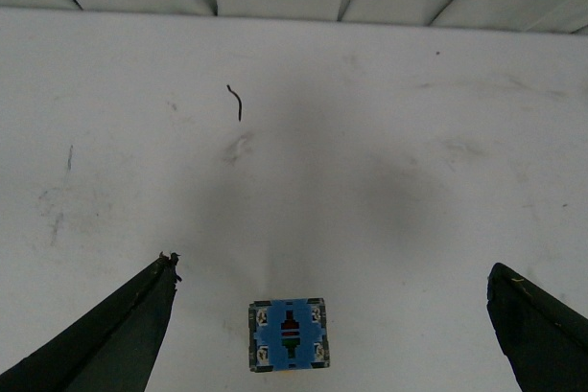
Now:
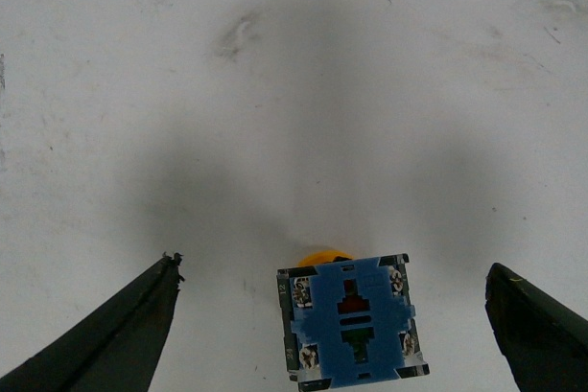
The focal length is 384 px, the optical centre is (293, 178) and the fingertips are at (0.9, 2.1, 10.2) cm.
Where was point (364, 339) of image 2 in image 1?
[294, 346]
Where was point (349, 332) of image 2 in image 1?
[286, 340]
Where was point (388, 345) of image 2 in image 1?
[307, 349]
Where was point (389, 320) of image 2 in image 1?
[309, 334]
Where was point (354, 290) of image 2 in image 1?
[291, 316]
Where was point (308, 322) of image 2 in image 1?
[264, 332]
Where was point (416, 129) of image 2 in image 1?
[354, 223]
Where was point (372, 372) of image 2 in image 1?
[297, 363]
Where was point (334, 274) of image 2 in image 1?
[281, 306]
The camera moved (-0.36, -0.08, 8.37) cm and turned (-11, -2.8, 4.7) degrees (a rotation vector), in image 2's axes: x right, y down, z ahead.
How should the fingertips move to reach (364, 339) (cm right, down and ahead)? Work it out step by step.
Same point in image 1: (294, 346)
Lens distortion: small
Without the rotation = (294, 346) rotated by (11, 2.8, -4.7) degrees = (322, 263)
Parallax in y = 263 − 339 = -76 px
Pixels from centre = 263 − 178 = 85 px
Depth = (focal length × move down − pixels from centre × move ahead) / parallax = (384 × (-0.08) − 85 × 8.37) / (-76) = (-30.72 − 711.45) / (-76) = -742.17 / (-76) = 9.8 cm
Right of the camera = (x − centre x) × depth / focal length = (364 − 293) × 9.8 / 384 = 1.8 cm
Down from the camera = (y − centre y) × depth / focal length = (339 − 178) × 9.8 / 384 = 4.1 cm
Offset = (right, down, depth) − fingertips = (1.8, 4.1, 9.8) − (0.9, 2.1, 10.2) = (0.9, 2.0, -0.4) cm
Is that point where the fingertips would close? maybe
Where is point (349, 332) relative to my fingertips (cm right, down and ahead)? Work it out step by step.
Same point in image 1: (286, 340)
Lens distortion: small
Without the rotation = (286, 340) rotated by (11, 2.8, -4.7) degrees = (314, 258)
Parallax in y = 258 − 332 = -74 px
Pixels from centre = 258 − 178 = 80 px
Depth = (focal length × move down − pixels from centre × move ahead) / parallax = (384 × (-0.08) − 80 × 8.37) / (-74) = (-30.72 − 669.6) / (-74) = -700.32 / (-74) = 9.5 cm
Right of the camera = (x − centre x) × depth / focal length = (349 − 293) × 9.5 / 384 = 1.4 cm
Down from the camera = (y − centre y) × depth / focal length = (332 − 178) × 9.5 / 384 = 3.8 cm
Offset = (right, down, depth) − fingertips = (1.4, 3.8, 9.5) − (0.9, 2.1, 10.2) = (0.5, 1.7, -0.7) cm
Is that point where the fingertips would close? maybe
